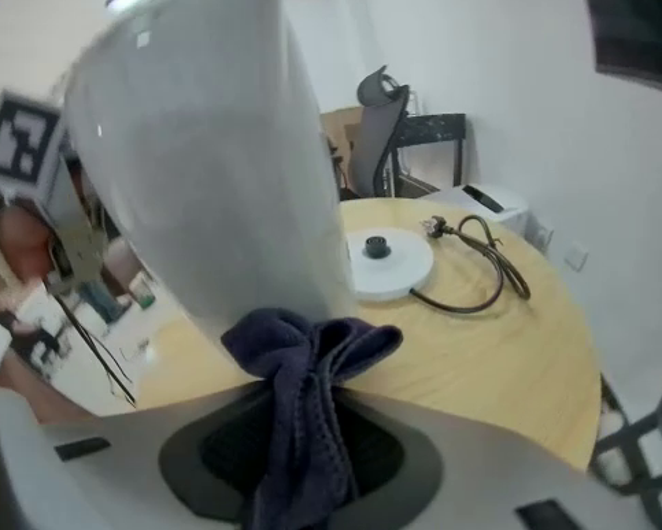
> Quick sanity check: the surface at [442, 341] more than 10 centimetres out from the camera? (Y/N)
Y
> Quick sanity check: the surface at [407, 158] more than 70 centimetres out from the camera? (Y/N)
Y
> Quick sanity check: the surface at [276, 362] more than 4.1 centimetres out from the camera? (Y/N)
Y
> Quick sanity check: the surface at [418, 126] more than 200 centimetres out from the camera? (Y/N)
N
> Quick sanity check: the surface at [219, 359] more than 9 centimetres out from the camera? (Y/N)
Y
